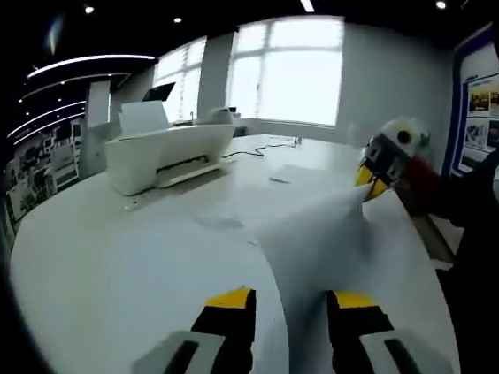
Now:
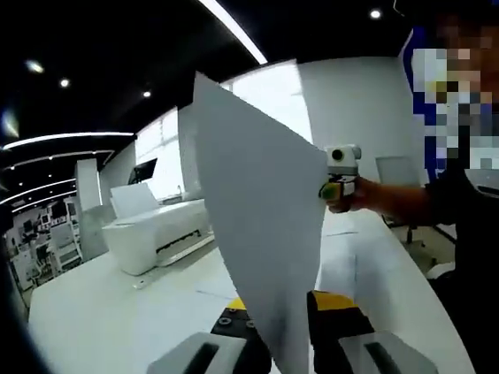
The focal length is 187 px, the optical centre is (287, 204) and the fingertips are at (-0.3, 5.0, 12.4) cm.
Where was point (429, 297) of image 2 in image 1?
[434, 286]
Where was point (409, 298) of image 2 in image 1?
[416, 285]
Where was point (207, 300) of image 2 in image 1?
[205, 232]
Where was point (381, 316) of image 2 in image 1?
[389, 298]
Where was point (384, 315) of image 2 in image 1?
[391, 297]
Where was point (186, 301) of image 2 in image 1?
[180, 230]
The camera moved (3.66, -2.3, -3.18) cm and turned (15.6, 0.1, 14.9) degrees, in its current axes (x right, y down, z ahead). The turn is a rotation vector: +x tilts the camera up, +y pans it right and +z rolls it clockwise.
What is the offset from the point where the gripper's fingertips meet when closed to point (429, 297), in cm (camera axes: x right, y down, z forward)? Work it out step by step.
In image 1: (434, 286)
Lens distortion: too large to triangulate
Depth ≈ 18.3 cm
Right of the camera ≈ 20.2 cm
Down from the camera ≈ 13.3 cm
Offset = (right, down, depth) - fingertips = (20.2, 13.3, 18.3) - (-0.3, 5.0, 12.4) = (20.5, 8.3, 5.9) cm
Between the fingers? no
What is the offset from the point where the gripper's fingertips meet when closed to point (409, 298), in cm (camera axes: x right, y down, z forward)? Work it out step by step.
In image 1: (416, 285)
Lens distortion: too large to triangulate
Depth ≈ 19.9 cm
Right of the camera ≈ 17.3 cm
Down from the camera ≈ 13.4 cm
Offset = (right, down, depth) - fingertips = (17.3, 13.4, 19.9) - (-0.3, 5.0, 12.4) = (17.6, 8.4, 7.5) cm
Between the fingers? no
